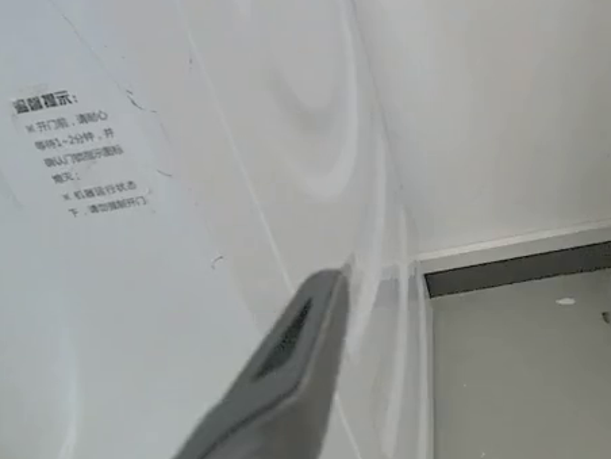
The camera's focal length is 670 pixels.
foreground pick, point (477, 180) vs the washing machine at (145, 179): The washing machine at (145, 179)
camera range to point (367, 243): 54.9 cm
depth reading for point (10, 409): 37.1 cm
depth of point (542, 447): 63.2 cm
